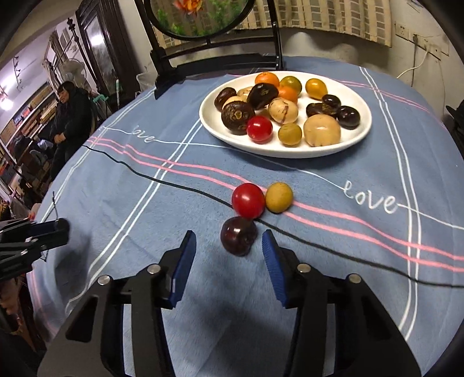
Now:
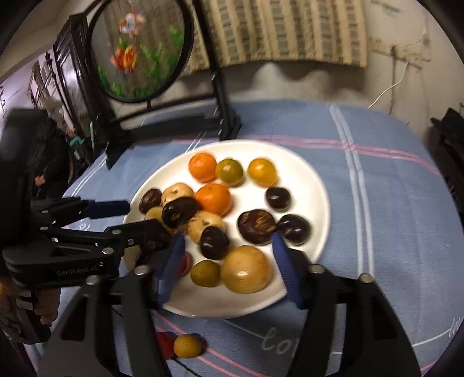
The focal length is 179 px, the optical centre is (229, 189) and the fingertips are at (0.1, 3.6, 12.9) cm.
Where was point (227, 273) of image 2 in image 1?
[308, 128]
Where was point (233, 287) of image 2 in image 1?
[313, 140]
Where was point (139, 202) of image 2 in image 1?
[216, 97]
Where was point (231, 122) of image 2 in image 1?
[282, 62]
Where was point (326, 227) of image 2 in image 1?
[370, 120]
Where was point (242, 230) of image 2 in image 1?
[312, 113]
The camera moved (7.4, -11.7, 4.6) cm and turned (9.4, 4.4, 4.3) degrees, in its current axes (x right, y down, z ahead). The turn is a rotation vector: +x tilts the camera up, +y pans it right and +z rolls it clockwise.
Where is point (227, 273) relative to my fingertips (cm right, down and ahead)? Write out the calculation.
Match in image 1: (308, 128)
Lens distortion: too large to triangulate
Depth ≈ 14.3 cm
Right of the camera ≈ -0.2 cm
Down from the camera ≈ 7.2 cm
From the fingertips = (right, down, depth) − fingertips = (-0.2, 7.2, 14.3) − (0.1, 3.6, 12.9) = (-0.3, 3.6, 1.4) cm
If I closed now, would that point be between the fingertips? no
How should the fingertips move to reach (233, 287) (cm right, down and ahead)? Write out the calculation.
Match in image 1: (313, 140)
Lens distortion: too large to triangulate
Depth ≈ 13.8 cm
Right of the camera ≈ 0.3 cm
Down from the camera ≈ 8.5 cm
From the fingertips = (right, down, depth) − fingertips = (0.3, 8.5, 13.8) − (0.1, 3.6, 12.9) = (0.2, 4.9, 0.9) cm
If I closed now, would that point be between the fingertips? no
